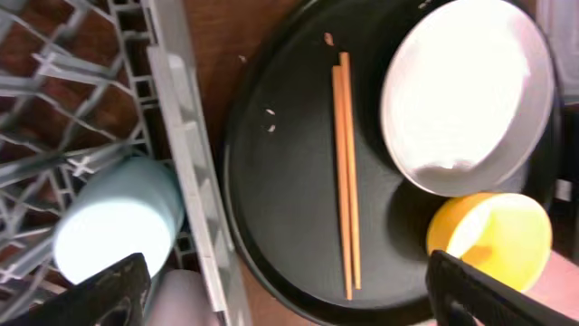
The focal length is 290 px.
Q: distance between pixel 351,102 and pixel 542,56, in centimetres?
It comes to 19.6 centimetres.
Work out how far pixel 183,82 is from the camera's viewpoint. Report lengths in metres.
It's roughly 0.192 metres from the lens.
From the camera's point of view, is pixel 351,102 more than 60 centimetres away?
no
